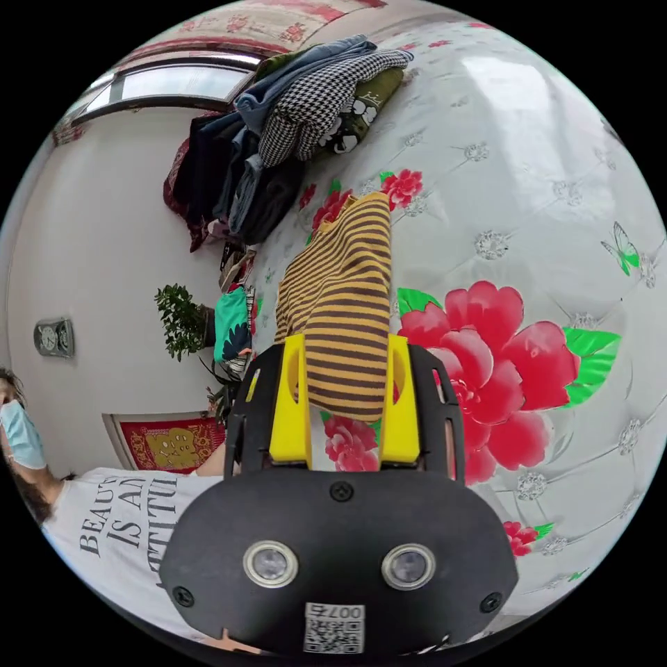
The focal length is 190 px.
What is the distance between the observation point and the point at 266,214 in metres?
0.575

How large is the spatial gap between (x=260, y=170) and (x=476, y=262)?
0.632m

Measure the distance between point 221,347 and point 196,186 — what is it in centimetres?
65.2

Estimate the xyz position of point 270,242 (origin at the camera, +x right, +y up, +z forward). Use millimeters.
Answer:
(-225, 349, 645)

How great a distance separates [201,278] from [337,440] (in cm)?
143.2

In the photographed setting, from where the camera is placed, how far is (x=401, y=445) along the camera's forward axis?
0.059 meters

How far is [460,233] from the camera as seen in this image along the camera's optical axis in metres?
0.165

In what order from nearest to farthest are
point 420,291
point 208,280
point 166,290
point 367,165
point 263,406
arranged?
point 263,406 → point 420,291 → point 367,165 → point 166,290 → point 208,280

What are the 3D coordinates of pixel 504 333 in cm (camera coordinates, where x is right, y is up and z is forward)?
(15.2, 0.4, 13.4)

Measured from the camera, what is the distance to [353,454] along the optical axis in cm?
26.8

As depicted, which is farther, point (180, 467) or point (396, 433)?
point (180, 467)

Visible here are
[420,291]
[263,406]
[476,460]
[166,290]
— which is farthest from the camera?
[166,290]

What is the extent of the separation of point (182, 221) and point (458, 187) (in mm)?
1635

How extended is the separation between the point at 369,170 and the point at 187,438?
92.39 inches

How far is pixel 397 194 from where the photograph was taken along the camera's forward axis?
23.3 cm

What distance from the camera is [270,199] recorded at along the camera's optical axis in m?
0.519

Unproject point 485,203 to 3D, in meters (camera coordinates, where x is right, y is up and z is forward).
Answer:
(0.162, 0.141, 0.138)

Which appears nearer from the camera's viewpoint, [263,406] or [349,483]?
[349,483]

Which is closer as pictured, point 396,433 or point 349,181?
point 396,433

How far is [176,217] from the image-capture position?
97.6cm

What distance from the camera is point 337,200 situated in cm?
34.6

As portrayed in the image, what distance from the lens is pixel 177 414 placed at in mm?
1401

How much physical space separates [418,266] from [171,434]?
2283mm
